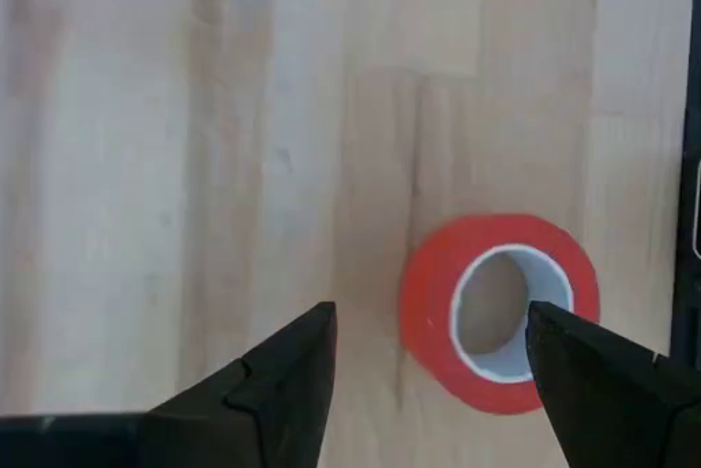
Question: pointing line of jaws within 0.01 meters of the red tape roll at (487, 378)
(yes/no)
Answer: No.

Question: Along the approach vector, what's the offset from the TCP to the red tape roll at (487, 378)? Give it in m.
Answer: I'd say 0.013 meters.

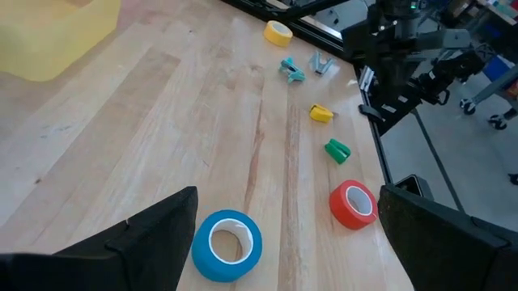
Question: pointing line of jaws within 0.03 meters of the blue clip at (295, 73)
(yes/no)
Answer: No.

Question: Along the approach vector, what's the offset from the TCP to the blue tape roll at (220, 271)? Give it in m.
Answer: I'd say 0.074 meters.

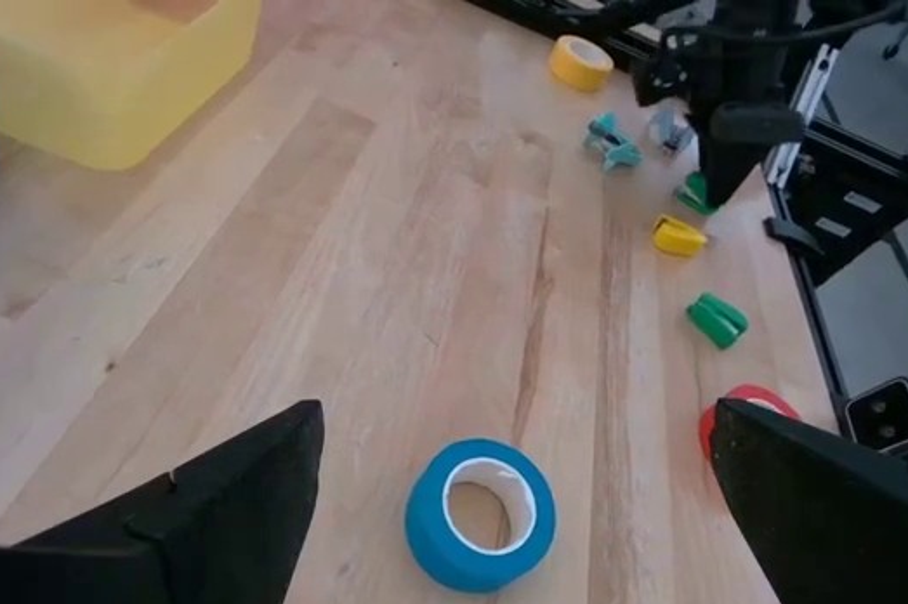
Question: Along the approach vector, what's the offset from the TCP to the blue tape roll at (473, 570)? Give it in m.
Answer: I'd say 0.076 meters.

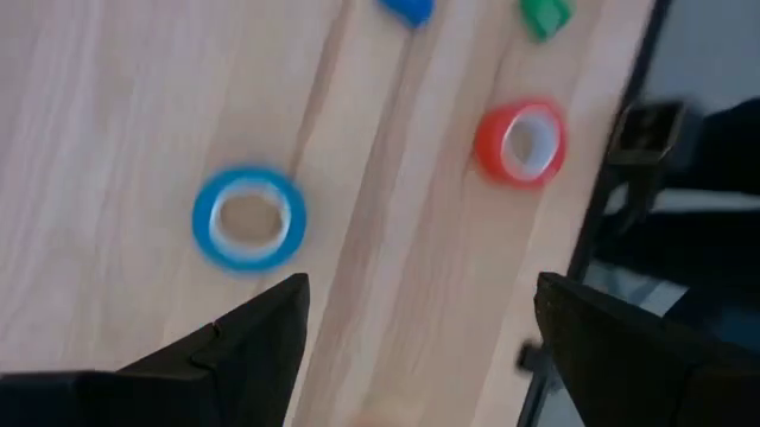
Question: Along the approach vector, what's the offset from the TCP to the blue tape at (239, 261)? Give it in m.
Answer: I'd say 0.093 meters.

